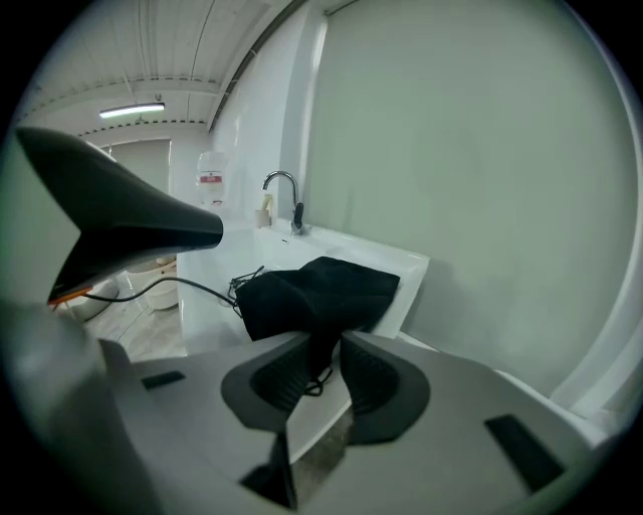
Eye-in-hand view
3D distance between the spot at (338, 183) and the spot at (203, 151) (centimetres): 440.7
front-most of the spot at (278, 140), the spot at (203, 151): spot at (278, 140)
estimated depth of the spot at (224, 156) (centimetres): 109.3
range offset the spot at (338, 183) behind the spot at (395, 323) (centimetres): 51.3
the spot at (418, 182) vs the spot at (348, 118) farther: spot at (348, 118)
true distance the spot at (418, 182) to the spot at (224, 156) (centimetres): 153.8
